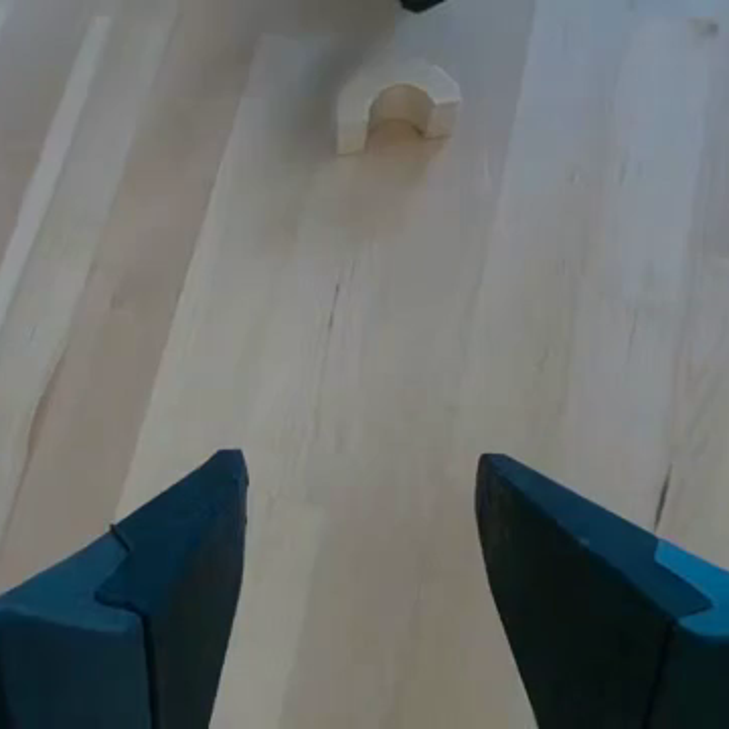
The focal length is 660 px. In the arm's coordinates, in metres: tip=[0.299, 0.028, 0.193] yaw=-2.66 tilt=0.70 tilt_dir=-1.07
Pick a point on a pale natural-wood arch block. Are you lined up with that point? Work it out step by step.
Pale natural-wood arch block: at (397, 108)
Spot straight below the gripper: (334, 564)
Gap right in the picture ≈ 0.035 m
Gap up in the picture ≈ 0.219 m
Picture right, in the arm's axes = (cos(yaw), sin(yaw)) = (cos(-2.66), sin(-2.66)) = (-0.886, -0.463)
Picture up, in the arm's axes = (-sin(yaw), cos(yaw)) = (0.463, -0.886)
Move = gap right × picture right + gap up × picture up = 0.035 × (-0.886, -0.463) + 0.219 × (0.463, -0.886) = (0.070, -0.210) m
New position = tip + move = (0.299, 0.028) + (0.070, -0.210) = (0.369, -0.182) m
Length of the move = √(0.070² + (-0.210)²) = 0.221 m
Lined up (within 0.02 m)? 0.221 ≥ 0.02, so no
